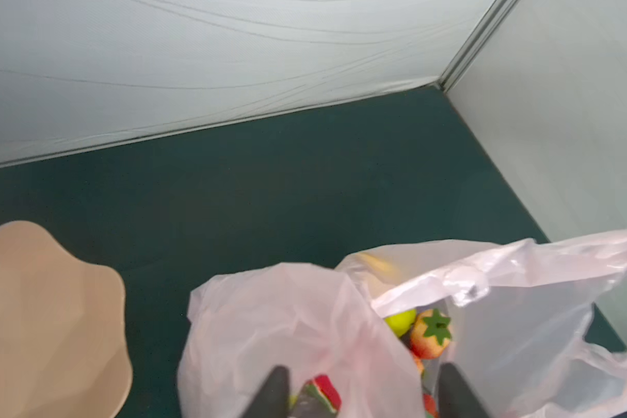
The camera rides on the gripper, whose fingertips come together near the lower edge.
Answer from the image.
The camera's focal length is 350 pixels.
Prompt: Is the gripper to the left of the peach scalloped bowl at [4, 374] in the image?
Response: No.

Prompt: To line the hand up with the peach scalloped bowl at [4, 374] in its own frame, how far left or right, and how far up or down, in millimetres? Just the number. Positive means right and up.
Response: -327, -194

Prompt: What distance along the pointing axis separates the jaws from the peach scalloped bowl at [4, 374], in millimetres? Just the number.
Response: 158

